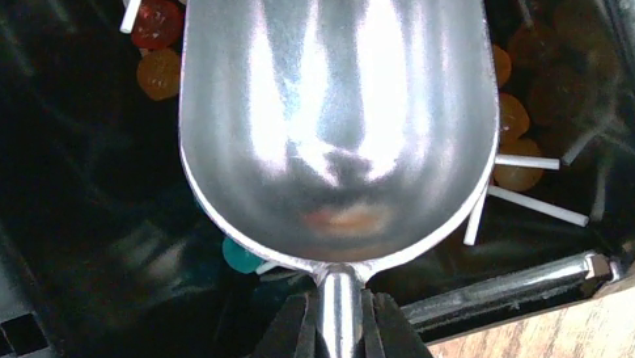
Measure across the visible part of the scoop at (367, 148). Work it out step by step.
Real size ≈ 5.5 cm
Opposite edges: (181, 137), (494, 156)
Size in pixels = sqrt((494 - 181)^2 + (156 - 137)^2) = 314 px
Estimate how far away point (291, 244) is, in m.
0.087
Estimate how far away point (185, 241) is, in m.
0.150
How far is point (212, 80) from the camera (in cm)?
10.0
